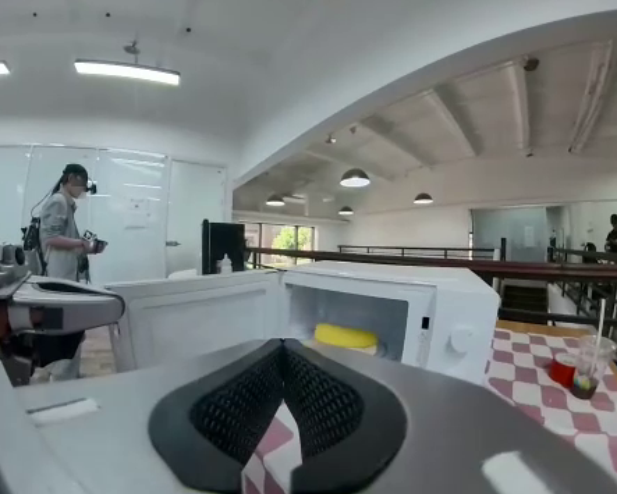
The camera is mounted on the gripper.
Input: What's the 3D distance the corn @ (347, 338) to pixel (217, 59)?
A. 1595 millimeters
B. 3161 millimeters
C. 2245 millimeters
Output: B. 3161 millimeters
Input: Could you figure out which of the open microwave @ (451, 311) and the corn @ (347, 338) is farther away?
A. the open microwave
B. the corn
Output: B. the corn
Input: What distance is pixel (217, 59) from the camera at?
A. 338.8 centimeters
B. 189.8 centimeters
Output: B. 189.8 centimeters
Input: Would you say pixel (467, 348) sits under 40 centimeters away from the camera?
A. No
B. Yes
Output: B. Yes
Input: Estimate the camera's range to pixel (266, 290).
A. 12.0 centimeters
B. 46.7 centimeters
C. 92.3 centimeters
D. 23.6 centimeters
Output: B. 46.7 centimeters
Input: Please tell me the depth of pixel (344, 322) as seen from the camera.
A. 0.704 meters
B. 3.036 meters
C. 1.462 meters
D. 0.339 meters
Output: A. 0.704 meters
